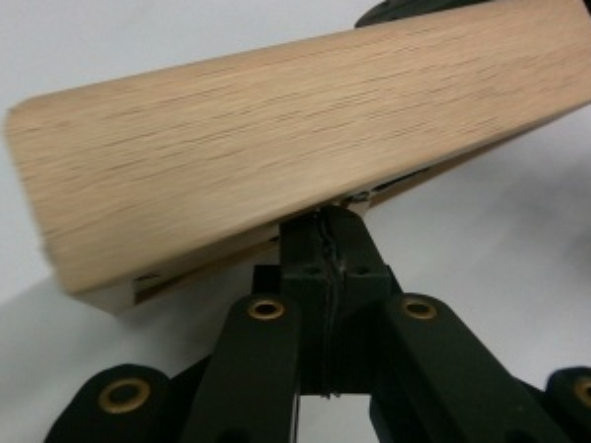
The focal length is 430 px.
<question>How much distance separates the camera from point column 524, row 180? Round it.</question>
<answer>Approx. 10in.</answer>
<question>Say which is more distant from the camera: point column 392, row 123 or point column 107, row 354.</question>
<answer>Point column 107, row 354.</answer>
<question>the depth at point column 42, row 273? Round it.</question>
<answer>Approx. 7in.</answer>
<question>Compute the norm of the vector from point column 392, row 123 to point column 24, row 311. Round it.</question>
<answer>Approx. 6in.</answer>
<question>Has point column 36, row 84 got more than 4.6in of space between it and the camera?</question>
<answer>Yes.</answer>
